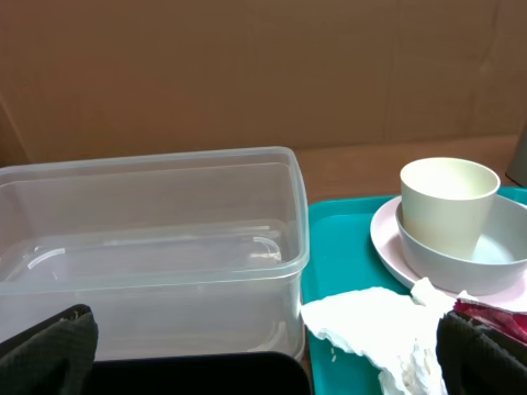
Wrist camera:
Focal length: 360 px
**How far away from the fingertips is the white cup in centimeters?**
about 27.5 centimeters

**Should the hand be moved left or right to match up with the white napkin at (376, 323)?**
right

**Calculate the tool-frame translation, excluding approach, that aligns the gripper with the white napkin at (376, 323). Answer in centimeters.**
7.5 centimeters right; 11.4 centimeters down

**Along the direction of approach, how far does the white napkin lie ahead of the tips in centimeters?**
about 11.3 centimeters

